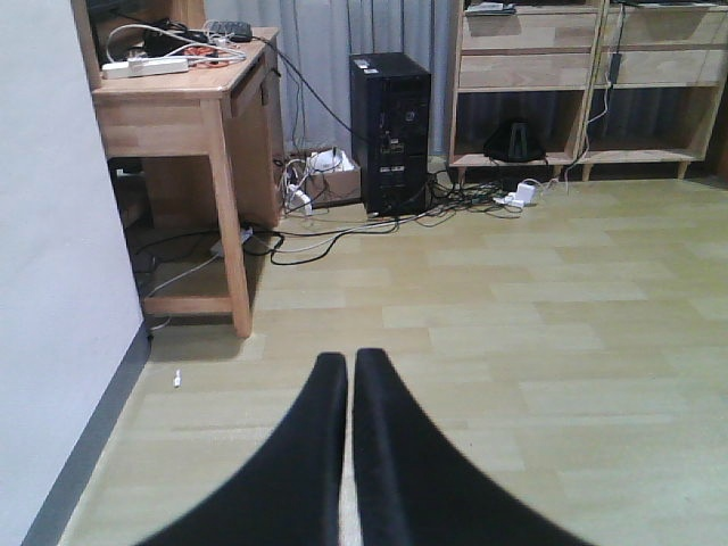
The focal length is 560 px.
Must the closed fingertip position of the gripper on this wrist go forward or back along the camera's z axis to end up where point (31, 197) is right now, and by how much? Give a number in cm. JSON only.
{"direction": "forward", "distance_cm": 92.6}

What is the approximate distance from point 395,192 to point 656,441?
4.548 feet

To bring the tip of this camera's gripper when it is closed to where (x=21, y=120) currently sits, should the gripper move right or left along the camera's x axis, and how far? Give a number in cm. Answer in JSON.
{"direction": "left", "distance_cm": 59.5}

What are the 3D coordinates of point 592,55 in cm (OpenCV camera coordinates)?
(101.9, -82.7, 240.7)

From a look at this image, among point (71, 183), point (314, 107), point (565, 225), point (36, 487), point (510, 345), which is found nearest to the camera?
point (36, 487)

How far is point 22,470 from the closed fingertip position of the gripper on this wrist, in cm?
111.0

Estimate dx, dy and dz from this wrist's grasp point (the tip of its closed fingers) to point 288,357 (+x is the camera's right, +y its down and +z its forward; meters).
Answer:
(-0.180, 0.276, 1.465)

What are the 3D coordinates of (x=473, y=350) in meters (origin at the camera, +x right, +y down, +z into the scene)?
(0.344, 0.288, 1.594)

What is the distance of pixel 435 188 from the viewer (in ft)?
8.715

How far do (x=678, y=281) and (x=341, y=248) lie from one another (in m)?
1.170

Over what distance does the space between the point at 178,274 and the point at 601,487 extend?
1481 millimetres

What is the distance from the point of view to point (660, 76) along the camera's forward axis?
245.4 centimetres

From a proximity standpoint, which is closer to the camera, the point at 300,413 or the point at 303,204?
the point at 300,413

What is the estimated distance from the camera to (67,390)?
3.804ft

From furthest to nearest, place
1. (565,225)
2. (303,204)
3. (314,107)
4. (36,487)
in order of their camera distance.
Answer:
(314,107) → (303,204) → (565,225) → (36,487)

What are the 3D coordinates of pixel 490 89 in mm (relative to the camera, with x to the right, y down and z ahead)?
(609, -704, 2477)

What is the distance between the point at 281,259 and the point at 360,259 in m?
0.296

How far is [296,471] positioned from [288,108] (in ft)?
9.338

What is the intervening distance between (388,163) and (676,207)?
1.259 metres

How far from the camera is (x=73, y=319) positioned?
3.902ft

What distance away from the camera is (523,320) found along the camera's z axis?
1721mm

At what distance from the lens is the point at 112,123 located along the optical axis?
1.379 m

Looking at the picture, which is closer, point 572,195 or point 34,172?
point 34,172

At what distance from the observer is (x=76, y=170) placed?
122.1cm

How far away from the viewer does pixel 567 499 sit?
3.781 ft

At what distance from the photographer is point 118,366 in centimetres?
140.5

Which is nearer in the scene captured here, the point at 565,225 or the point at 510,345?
the point at 510,345
